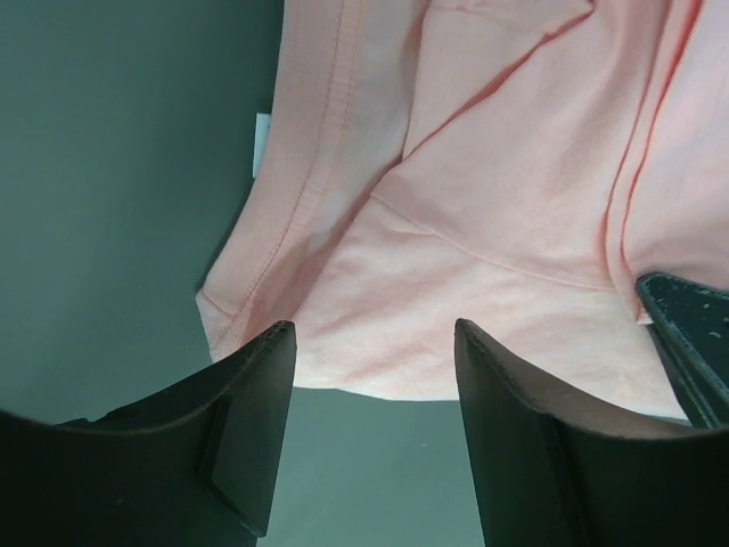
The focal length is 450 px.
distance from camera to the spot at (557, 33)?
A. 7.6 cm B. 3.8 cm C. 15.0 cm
C.
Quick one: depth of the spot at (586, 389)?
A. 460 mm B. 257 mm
B.
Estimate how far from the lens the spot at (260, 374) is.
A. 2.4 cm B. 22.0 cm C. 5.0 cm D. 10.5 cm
D.
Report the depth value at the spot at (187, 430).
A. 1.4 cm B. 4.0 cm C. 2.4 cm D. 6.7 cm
D.
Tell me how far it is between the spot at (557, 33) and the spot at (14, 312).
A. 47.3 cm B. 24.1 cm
B.
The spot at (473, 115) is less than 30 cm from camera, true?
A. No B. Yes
B.
